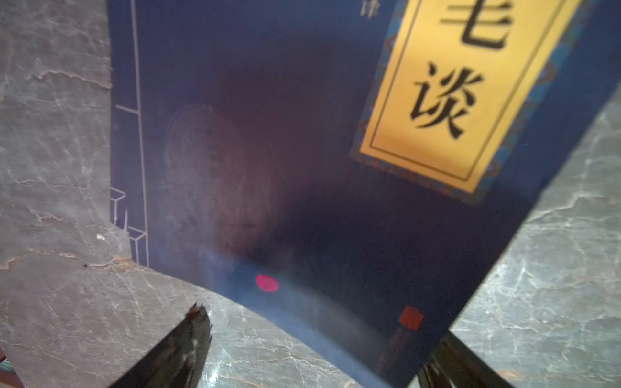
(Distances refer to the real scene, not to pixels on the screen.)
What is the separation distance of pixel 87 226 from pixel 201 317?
104mm

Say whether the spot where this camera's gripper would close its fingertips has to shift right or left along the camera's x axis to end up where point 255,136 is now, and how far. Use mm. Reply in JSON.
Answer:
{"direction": "left", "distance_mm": 22}

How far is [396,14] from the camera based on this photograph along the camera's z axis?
66 millimetres

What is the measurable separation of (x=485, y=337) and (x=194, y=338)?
0.456ft

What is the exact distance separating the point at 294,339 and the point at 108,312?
0.457 ft

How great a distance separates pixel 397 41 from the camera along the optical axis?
0.226 ft

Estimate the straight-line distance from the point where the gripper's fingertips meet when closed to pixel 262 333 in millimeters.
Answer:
63

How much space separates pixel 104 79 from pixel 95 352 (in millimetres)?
214

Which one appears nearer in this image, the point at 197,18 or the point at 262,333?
the point at 197,18

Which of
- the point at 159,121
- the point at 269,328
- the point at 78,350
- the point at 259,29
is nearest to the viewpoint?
the point at 259,29

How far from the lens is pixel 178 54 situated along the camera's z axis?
0.086m

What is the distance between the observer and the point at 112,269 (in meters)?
0.142

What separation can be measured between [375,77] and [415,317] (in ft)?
0.287

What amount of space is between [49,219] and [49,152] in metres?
0.045

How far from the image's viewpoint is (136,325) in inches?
6.28

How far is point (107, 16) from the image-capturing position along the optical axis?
0.289 ft

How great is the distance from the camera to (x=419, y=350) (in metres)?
0.085

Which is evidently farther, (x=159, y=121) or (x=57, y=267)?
(x=57, y=267)

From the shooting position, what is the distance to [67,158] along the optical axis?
11.7 cm

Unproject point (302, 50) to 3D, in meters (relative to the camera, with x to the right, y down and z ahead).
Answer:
(-0.002, -0.047, 0.076)

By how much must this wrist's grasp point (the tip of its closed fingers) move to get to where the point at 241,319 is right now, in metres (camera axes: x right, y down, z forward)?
(-0.042, 0.024, 0.043)

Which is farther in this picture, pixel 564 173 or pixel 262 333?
pixel 262 333

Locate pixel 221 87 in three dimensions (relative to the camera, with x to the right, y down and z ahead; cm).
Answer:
(-3.4, -3.9, 8.7)

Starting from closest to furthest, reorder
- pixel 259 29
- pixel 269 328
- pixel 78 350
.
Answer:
1. pixel 259 29
2. pixel 269 328
3. pixel 78 350

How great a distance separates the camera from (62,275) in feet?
0.503

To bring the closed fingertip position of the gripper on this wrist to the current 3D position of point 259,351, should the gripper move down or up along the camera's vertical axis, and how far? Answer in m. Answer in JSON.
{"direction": "down", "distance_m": 0.049}

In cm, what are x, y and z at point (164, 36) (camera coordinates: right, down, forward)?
(-5.6, -5.7, 8.5)
